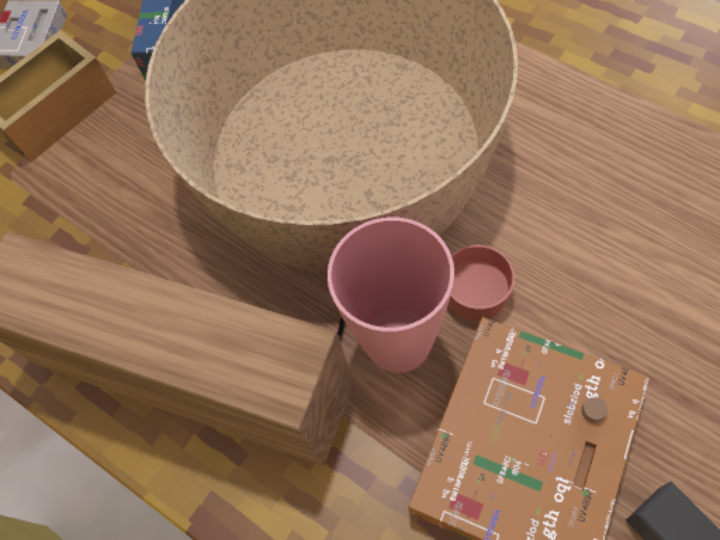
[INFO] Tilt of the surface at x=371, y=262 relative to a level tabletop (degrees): 84°
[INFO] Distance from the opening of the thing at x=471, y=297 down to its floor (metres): 0.02 m
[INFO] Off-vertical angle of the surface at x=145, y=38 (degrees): 90°
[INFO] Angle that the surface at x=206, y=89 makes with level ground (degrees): 78°
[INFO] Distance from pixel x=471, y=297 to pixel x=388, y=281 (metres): 0.07 m
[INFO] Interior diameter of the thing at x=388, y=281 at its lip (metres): 0.07 m
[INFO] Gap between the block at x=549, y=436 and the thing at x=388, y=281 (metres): 0.02 m
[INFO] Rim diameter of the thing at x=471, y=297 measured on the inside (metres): 0.05 m
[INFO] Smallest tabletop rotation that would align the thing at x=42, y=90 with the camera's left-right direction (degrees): 48°
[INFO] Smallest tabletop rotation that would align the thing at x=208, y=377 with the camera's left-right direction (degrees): 20°
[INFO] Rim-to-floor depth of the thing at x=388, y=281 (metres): 0.10 m
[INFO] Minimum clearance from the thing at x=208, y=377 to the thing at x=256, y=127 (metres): 0.05 m
